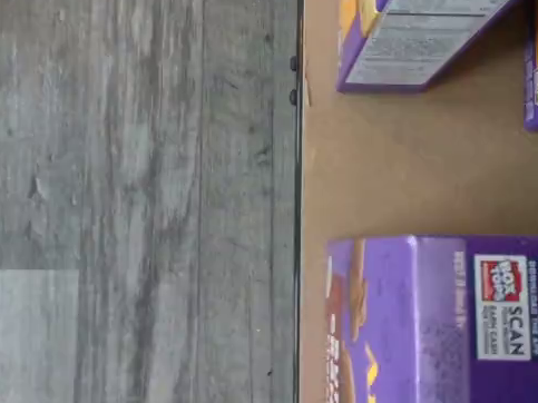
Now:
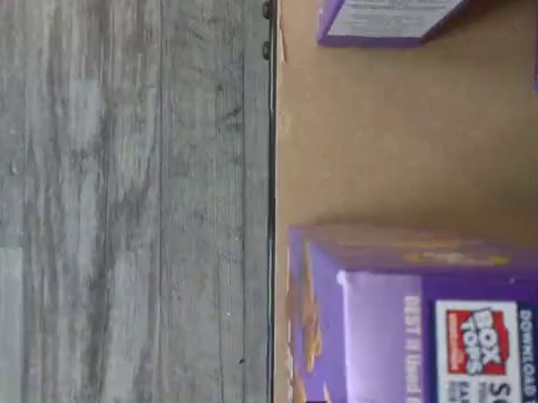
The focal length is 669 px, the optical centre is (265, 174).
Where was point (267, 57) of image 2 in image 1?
[294, 102]
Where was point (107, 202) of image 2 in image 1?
[153, 229]
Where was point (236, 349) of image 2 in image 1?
[265, 362]
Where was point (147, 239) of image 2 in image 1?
[187, 262]
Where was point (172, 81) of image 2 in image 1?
[210, 125]
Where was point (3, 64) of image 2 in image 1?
[67, 110]
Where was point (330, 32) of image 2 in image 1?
[347, 81]
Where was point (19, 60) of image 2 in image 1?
[80, 107]
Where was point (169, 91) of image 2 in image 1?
[208, 134]
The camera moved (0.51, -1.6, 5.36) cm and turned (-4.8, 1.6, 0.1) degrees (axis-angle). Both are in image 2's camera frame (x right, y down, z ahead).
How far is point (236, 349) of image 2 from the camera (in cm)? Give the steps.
In image 1: (265, 362)
Lens distortion: small
Without the rotation = (265, 362) rotated by (4.8, -1.6, -0.1) degrees = (247, 303)
Disparity in y = 303 − 349 = -46 px
Pixels from centre = 303 − 174 = 129 px
Depth = (focal length × move down − pixels from centre × move ahead) / disparity = (669 × (-1.6) − 129 × 5.36) / (-46) = (-1070.4 − 691.44) / (-46) = -1761.84 / (-46) = 38.3 cm
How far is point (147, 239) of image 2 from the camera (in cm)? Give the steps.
In image 1: (187, 262)
Lens distortion: small
Without the rotation = (187, 262) rotated by (4.8, -1.6, -0.1) degrees = (169, 206)
Disparity in y = 206 − 239 = -33 px
Pixels from centre = 206 − 174 = 32 px
Depth = (focal length × move down − pixels from centre × move ahead) / disparity = (669 × (-1.6) − 32 × 5.36) / (-33) = (-1070.4 − 171.52) / (-33) = -1241.92 / (-33) = 37.6 cm
